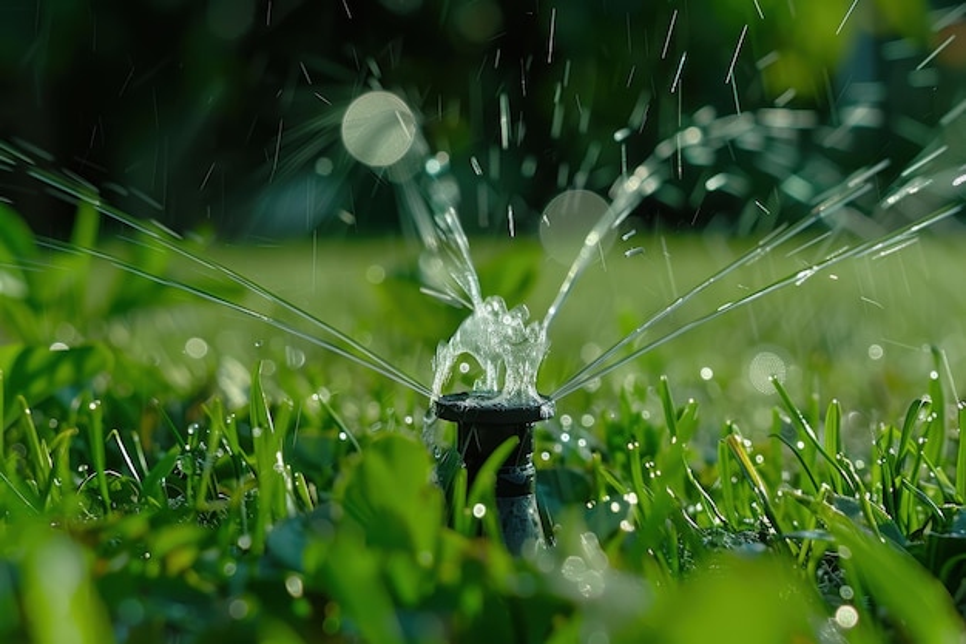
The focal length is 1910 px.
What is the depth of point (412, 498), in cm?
51.0
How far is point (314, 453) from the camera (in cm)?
69.8
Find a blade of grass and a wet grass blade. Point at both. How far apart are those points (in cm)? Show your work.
Blade of grass: at (937, 411), depth: about 67.3 cm
Wet grass blade: at (960, 454), depth: about 63.9 cm
Offset in the image plane: about 1.3 cm
Depth offset = 67.3 - 63.9 = 3.4 cm
Distance = sqrt(offset in the image plane^2 + depth offset^2) = sqrt(1.3^2 + 3.4^2) = 3.6 cm
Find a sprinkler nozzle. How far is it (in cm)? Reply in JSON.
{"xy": [517, 465], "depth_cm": 58.2}
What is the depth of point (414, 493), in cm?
51.0
